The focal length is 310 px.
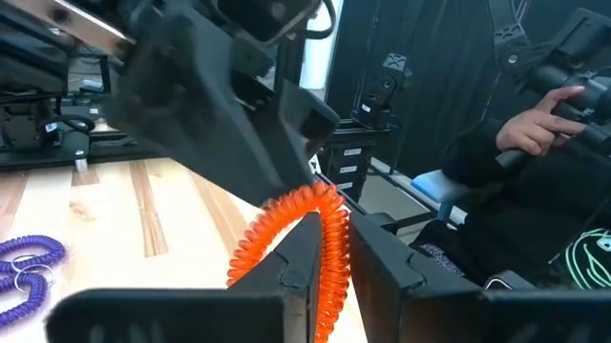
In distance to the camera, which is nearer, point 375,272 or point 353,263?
point 375,272

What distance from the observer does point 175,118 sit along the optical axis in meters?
0.122

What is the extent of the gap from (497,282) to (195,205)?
33.2 cm

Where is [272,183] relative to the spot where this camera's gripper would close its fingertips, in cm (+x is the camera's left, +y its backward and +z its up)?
(2.4, -1.4, 1.5)

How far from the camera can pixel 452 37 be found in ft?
6.765

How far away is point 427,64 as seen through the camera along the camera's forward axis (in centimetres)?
225.2

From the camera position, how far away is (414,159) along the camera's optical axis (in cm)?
249.2

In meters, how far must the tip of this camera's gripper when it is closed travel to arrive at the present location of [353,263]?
0.017

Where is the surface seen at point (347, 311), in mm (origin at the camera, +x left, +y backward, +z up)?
(-37, -278, -124)

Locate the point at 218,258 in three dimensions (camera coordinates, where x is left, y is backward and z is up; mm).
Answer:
(90, -311, -85)

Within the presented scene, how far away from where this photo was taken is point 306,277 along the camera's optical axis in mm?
63

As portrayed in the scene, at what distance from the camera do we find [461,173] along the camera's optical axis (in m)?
0.705

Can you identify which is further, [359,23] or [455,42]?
[359,23]

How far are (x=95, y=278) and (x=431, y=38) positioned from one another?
96.06 inches

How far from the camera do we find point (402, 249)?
3.02 inches

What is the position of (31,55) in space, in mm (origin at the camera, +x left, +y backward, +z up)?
(110, -122, 47)

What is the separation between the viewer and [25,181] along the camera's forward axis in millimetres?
374

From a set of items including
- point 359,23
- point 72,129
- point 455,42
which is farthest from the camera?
point 359,23

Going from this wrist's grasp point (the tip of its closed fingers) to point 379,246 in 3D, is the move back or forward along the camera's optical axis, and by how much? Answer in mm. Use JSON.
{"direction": "back", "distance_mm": 31}

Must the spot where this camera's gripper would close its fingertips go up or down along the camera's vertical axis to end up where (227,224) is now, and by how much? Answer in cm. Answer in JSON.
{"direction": "down", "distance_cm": 3.9}

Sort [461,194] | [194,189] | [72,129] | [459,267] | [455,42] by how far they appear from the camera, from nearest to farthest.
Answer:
1. [194,189]
2. [72,129]
3. [459,267]
4. [461,194]
5. [455,42]

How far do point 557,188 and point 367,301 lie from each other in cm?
61.6

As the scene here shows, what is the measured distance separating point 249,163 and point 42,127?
43.3cm

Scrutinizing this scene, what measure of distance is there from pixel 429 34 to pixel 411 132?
2.373ft

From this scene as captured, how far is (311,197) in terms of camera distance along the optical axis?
0.364 ft

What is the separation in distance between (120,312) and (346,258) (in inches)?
3.08
